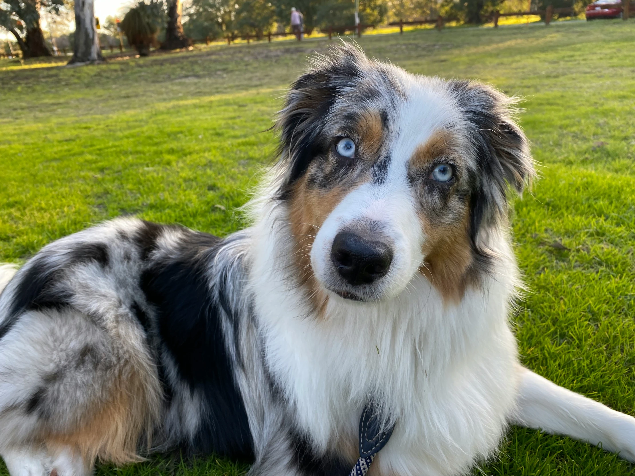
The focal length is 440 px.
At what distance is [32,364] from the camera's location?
9.00 ft

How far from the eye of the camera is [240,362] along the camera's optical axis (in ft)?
9.69

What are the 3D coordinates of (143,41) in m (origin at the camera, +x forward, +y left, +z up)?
(31.17, 12.21, 13.82)

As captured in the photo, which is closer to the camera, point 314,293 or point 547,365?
point 314,293

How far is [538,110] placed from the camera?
9.79 m

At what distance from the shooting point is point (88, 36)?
25484 mm

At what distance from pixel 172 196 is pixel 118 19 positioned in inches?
1231

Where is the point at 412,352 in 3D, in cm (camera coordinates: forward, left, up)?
(246, -53, -64)

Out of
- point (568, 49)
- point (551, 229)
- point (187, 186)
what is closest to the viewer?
point (551, 229)

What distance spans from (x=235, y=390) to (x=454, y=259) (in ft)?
5.48

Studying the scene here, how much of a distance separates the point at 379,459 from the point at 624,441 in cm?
157

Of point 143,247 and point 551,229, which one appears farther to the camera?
point 551,229

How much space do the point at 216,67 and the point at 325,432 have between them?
24951 mm

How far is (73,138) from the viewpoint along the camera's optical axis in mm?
11156

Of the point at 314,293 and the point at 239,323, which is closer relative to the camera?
the point at 314,293

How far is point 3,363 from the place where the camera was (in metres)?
2.73

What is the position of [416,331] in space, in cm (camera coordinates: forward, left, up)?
(243, -54, -51)

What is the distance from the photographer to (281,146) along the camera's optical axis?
289 centimetres

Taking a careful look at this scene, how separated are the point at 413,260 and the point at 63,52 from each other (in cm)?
4067

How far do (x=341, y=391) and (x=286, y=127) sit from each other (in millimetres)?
1650

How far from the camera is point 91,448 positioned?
9.35 ft

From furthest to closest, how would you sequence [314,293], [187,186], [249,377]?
[187,186] → [249,377] → [314,293]

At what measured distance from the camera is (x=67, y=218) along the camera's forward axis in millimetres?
6113
